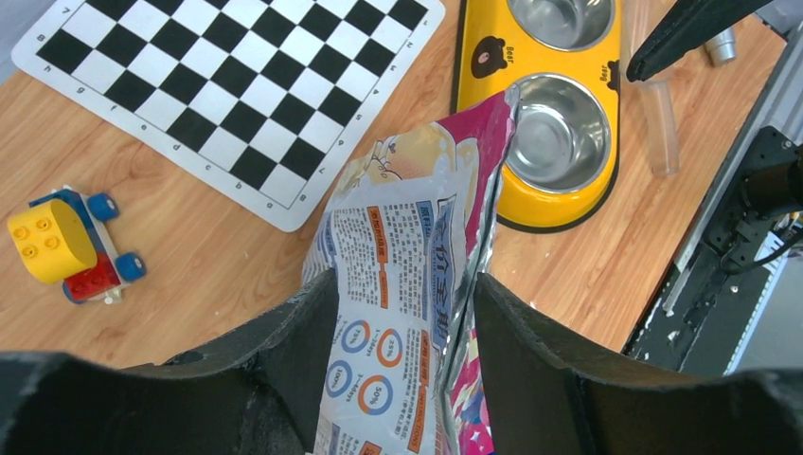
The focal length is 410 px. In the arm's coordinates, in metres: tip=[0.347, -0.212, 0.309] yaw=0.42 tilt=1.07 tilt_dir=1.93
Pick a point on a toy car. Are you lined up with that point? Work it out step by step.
Toy car: at (62, 241)
Where the gripper would land if it went straight down: (380, 291)
Offset right in the image ≈ -0.248 m
Offset up in the image ≈ 0.036 m
Image right, in the arm's axes = (cos(yaw), sin(yaw)) = (cos(0.42), sin(0.42)) = (0.913, 0.408)
Image up, in the arm's axes = (-sin(yaw), cos(yaw)) = (-0.408, 0.913)
Move = offset right · image right + offset up · image up = -0.248 · (0.913, 0.408) + 0.036 · (-0.408, 0.913) = (-0.241, -0.068) m
Target = tip + move = (0.347, -0.212) + (-0.241, -0.068) = (0.106, -0.280) m
Distance to move = √((-0.241)² + (-0.068)²) = 0.250 m
Lined up (within 0.02 m)? 0.250 ≥ 0.02, so no
